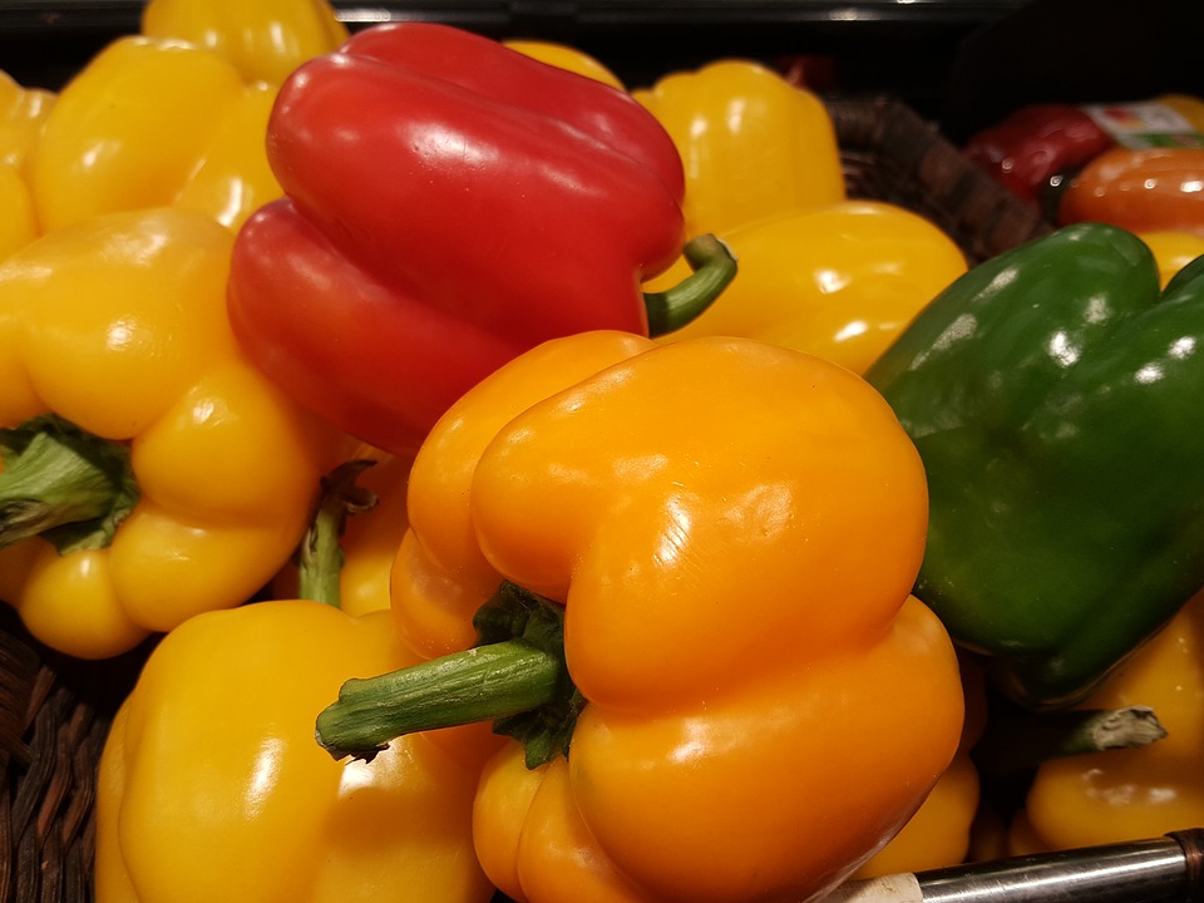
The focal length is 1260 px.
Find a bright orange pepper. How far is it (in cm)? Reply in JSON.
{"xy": [1167, 193], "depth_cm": 44.6}
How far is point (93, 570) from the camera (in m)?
0.270
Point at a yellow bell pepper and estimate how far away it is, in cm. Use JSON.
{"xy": [104, 435], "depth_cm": 25.6}
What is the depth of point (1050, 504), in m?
0.240
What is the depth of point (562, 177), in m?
0.245
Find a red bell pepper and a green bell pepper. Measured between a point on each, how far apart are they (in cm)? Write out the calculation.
Red bell pepper: pixel (447, 226), depth ≈ 24.0 cm
Green bell pepper: pixel (1093, 440), depth ≈ 23.3 cm
Gap in the image plane ≈ 12.8 cm
Depth gap = 24.0 - 23.3 = 0.7 cm
Total distance = √(gap in the image plane² + depth gap²) = √(12.8² + 0.7²) = 12.8 cm
